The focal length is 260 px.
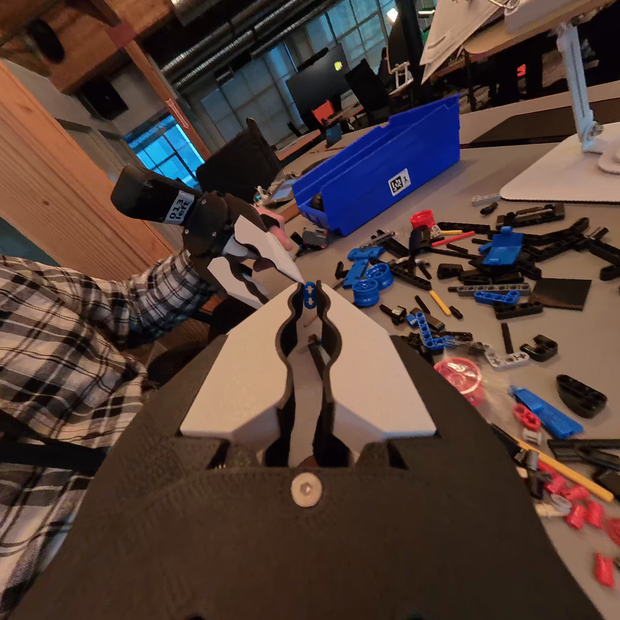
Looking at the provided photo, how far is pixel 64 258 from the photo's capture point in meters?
0.61

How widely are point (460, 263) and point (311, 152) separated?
63.19 inches

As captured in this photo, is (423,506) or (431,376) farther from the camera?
(431,376)

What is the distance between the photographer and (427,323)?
0.800 feet

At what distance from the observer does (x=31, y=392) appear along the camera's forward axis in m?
0.23

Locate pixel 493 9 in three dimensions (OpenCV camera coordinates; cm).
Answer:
(18.0, -29.5, 25.5)

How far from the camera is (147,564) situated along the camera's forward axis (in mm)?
41

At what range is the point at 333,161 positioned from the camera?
61.1 centimetres

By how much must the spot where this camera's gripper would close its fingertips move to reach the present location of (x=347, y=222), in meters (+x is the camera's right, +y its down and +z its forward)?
(0.068, -0.146, 0.324)

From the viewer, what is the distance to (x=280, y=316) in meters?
0.10

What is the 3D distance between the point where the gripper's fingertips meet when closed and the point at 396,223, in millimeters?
343

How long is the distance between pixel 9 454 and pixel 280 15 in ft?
23.43

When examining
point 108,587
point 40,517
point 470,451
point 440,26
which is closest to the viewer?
point 108,587

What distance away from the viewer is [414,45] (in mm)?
850

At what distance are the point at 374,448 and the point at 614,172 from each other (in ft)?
1.30

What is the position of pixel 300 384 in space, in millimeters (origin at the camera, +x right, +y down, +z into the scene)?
(-10, 79, 276)

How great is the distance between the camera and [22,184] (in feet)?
1.74

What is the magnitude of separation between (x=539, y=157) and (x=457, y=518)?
502mm

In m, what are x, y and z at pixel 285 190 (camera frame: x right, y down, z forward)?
(-0.082, -0.399, 0.870)

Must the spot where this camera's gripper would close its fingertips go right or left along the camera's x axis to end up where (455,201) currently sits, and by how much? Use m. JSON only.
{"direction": "right", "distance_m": 0.219}

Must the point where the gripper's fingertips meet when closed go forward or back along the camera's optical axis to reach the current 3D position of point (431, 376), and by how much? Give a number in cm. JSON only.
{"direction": "back", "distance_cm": 7.4}

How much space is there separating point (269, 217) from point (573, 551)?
334mm

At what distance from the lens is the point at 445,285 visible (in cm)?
27.8

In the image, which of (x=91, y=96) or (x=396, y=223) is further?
(x=91, y=96)

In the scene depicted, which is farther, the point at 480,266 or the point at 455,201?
the point at 455,201

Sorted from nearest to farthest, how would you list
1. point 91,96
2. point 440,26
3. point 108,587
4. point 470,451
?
point 108,587, point 470,451, point 440,26, point 91,96

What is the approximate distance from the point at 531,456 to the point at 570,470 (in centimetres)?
1.6
